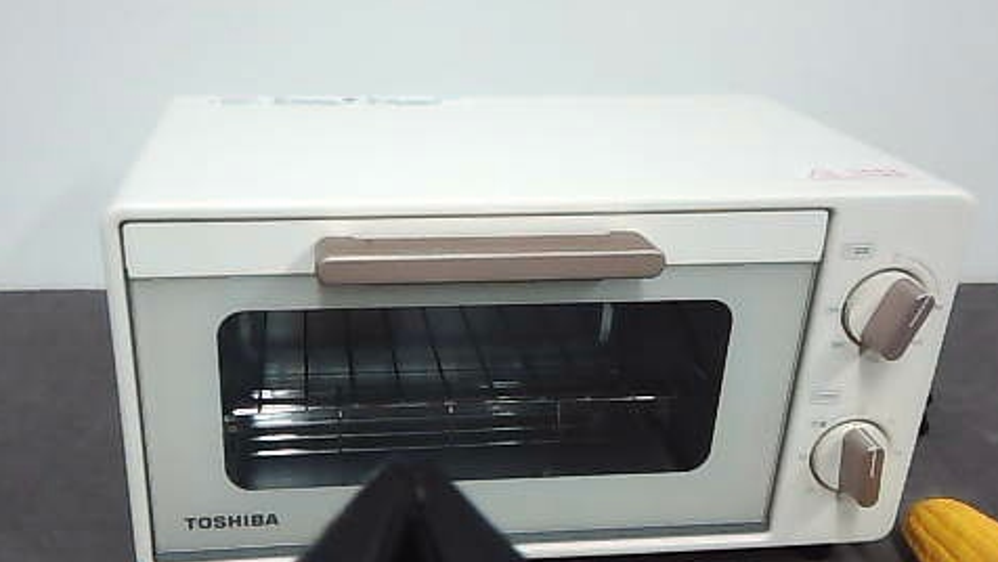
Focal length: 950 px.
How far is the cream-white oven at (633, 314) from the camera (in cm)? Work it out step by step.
True span ≈ 35.3 cm
Opposite edges: (113, 342), (950, 297)
Span in pixels = √((950 − 113)² + (342 − 297)²) = 838 px
Distance from the camera = focal length × true span ÷ span in pixels = 950 × 35.3 ÷ 838 = 40.0 cm
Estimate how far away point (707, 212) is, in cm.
38.6
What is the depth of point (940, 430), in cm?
61.6
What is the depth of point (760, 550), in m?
0.50
